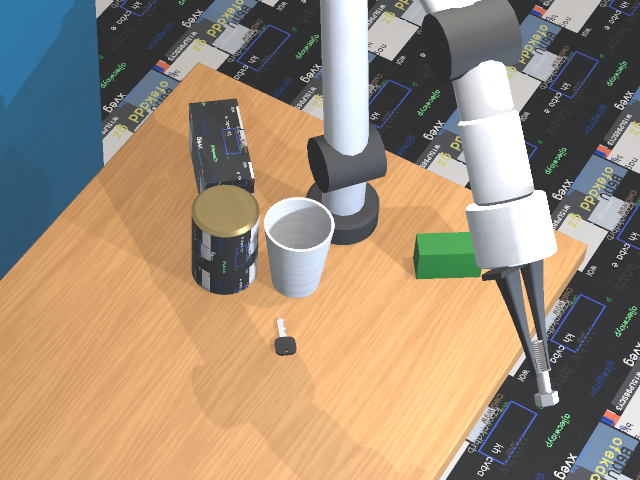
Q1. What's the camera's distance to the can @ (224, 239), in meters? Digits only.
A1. 2.10

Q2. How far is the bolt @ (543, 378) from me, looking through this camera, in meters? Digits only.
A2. 1.80

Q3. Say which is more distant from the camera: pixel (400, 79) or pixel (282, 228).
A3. pixel (400, 79)

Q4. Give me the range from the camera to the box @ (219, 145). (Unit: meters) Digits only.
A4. 2.22

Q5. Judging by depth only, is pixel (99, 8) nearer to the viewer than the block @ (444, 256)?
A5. no

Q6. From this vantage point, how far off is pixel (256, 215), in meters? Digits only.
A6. 2.11

